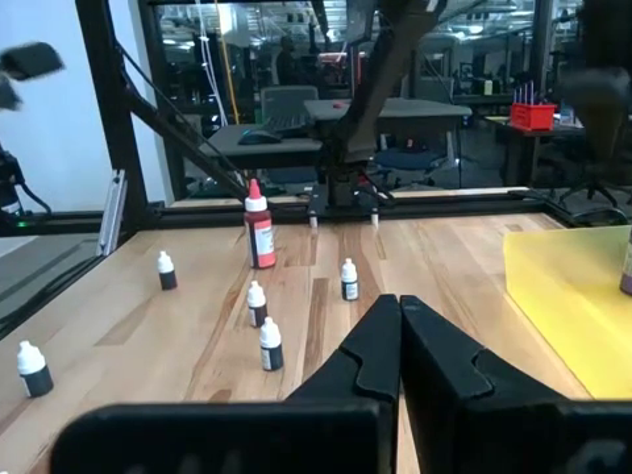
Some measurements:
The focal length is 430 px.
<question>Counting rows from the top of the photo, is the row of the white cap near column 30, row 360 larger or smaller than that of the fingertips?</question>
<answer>larger</answer>
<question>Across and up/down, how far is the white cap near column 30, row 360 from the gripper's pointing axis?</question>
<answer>left 26.5 centimetres, down 15.0 centimetres</answer>
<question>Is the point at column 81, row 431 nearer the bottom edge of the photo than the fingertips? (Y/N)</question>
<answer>Y</answer>
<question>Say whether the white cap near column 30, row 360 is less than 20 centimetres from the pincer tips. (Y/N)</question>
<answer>N</answer>
